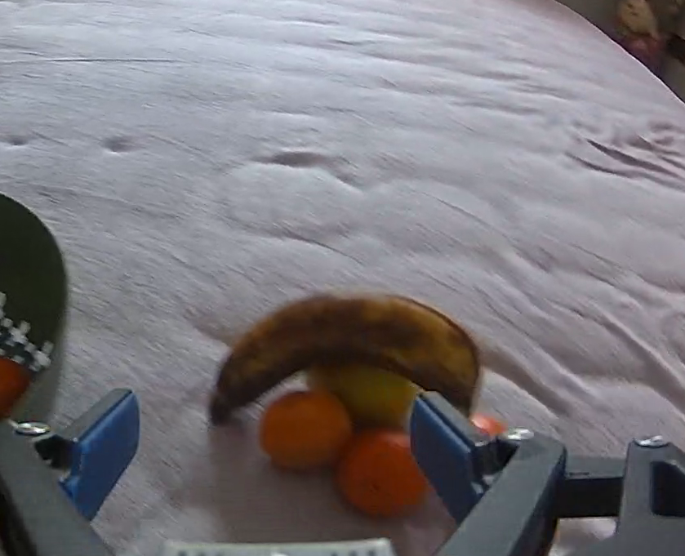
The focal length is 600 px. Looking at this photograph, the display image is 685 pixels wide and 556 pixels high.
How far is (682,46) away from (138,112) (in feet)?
7.67

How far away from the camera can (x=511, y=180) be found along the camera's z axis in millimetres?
623

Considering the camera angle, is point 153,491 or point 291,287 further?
point 291,287

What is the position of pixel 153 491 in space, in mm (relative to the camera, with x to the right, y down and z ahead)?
(-97, 113, 297)

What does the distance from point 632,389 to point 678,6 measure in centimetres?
231.6

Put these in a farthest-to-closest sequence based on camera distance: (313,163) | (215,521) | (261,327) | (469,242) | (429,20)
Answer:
(429,20) → (313,163) → (469,242) → (261,327) → (215,521)

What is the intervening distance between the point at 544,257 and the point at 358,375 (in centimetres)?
26.7

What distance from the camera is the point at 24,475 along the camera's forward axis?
76 millimetres

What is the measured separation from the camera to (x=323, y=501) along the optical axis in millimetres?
313

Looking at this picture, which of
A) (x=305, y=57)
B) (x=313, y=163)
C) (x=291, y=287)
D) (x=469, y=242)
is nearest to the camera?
(x=291, y=287)

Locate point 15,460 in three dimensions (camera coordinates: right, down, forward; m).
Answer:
(-0.049, 0.028, 0.080)

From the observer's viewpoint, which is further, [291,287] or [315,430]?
[291,287]

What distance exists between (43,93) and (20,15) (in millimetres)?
320

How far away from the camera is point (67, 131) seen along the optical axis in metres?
0.55

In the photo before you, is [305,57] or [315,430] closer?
[315,430]

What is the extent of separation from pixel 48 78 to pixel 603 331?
25.38 inches

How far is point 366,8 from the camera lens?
3.408 ft

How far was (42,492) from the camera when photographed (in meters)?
0.07

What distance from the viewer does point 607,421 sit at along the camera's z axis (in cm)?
38.8

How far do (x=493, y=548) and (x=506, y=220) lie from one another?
1.692 feet

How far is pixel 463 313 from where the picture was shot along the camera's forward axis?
440mm

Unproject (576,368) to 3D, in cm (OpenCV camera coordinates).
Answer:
(17.1, 6.6, 42.1)

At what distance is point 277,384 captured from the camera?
1.085 feet
